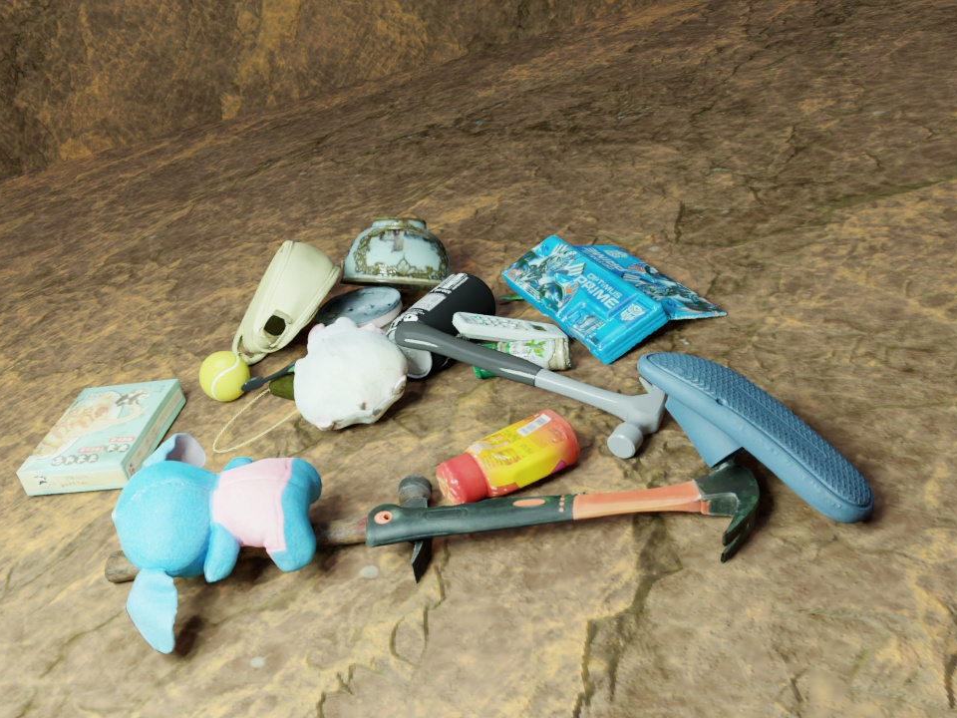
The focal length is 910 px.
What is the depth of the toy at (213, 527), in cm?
83.9
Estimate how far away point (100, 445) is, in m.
1.132
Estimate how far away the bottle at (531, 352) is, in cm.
105.0
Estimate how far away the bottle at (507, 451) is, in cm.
87.8
